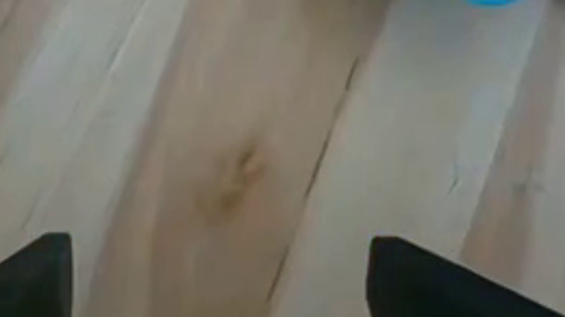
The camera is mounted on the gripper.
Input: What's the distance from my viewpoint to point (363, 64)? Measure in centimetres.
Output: approx. 15.4 centimetres
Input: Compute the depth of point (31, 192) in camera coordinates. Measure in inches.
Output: approx. 4.6 inches
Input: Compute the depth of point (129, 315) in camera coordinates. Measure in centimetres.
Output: approx. 12.8 centimetres
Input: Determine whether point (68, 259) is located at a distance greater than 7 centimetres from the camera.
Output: yep
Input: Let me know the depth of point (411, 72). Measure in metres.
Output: approx. 0.162 metres
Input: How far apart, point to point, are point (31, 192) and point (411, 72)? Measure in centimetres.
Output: approx. 8.8 centimetres
